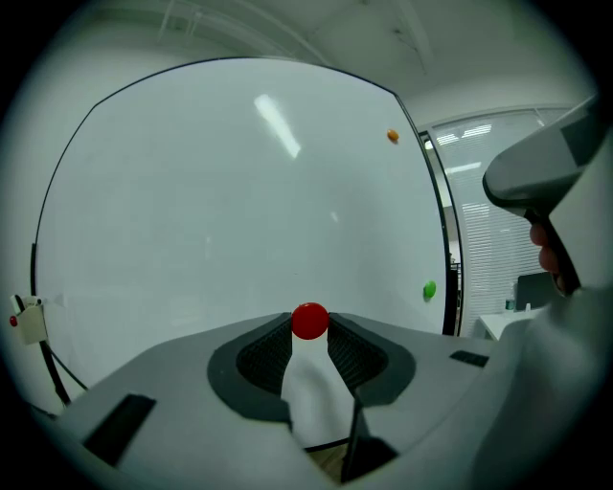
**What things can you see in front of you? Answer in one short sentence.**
I can see a whiteboard, several small colored round objects, my gripper jaws, a hand-held device on the right, and a window with blinds.

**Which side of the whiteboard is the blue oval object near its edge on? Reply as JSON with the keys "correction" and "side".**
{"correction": "The oval object near the edge is green, not blue", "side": "right"}

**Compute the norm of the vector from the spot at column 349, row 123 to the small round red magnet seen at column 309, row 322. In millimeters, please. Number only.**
309

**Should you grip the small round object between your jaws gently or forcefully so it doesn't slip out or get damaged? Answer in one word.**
Gently

